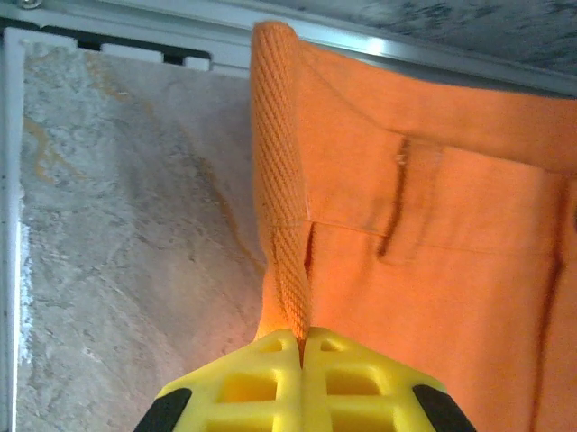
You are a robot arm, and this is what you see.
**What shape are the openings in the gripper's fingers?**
Roughly four-sided, with rounded corners

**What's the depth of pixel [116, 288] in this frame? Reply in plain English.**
It's about 12.2 cm away.

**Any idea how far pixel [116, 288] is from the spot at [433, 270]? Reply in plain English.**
Looks like 13.4 cm.

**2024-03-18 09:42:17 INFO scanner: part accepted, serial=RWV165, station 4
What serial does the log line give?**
RWV165

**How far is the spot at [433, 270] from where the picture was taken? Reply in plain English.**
Estimated at 16.4 cm.

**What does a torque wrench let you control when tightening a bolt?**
How much torque is applied

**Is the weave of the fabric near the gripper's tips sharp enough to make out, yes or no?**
Yes

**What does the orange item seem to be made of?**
It seems to be made of woven fabric.

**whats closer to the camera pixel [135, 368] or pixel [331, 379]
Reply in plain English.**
Pixel [331, 379] is in front.

